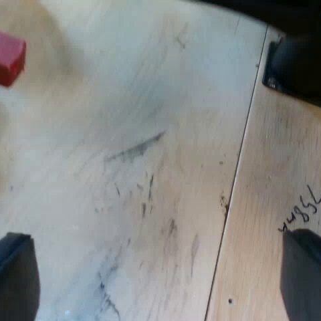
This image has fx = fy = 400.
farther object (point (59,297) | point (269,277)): Point (269,277)
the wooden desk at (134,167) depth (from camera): 36.1 cm
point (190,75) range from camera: 44.4 cm
